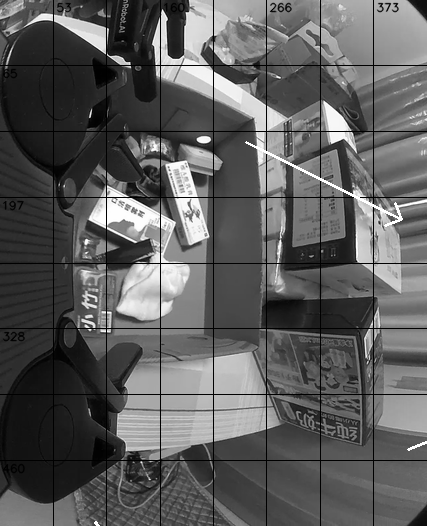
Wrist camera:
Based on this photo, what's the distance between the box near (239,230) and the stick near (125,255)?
6.2 inches.
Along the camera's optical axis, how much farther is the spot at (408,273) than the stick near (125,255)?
23.1 inches.
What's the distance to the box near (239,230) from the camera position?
13.3 inches.
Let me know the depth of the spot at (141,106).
11.9 inches.
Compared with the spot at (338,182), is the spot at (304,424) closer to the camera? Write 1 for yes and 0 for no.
0
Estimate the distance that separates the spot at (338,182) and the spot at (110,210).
12.7 inches.
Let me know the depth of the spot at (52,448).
1.6 inches.
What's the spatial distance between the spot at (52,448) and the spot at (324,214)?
14.5 inches.
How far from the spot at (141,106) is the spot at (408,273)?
51.5 inches.
